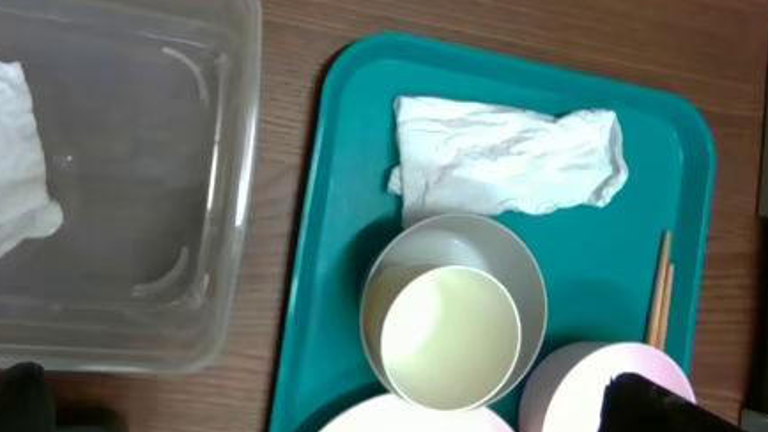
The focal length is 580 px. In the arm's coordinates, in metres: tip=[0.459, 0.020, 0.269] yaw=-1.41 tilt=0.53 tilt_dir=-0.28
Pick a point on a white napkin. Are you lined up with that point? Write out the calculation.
White napkin: at (494, 158)
Going straight down, the gripper lands at: (236, 274)
Gap right in the image: about 0.177 m
Gap up in the image: about 0.063 m
Image right, in the arm's axes = (cos(yaw), sin(yaw)) = (cos(-1.41), sin(-1.41)) = (0.160, -0.987)
Image up, in the arm's axes = (-sin(yaw), cos(yaw)) = (0.987, 0.160)
Move = gap right * image right + gap up * image up = 0.177 * (0.160, -0.987) + 0.063 * (0.987, 0.160) = (0.091, -0.165) m
Goal = tip + move = (0.459, 0.020) + (0.091, -0.165) = (0.550, -0.145) m
Length of the move = sqrt(0.091^2 + (-0.165)^2) = 0.188 m
Lined up (within 0.02 m)? 0.188 >= 0.02, so no
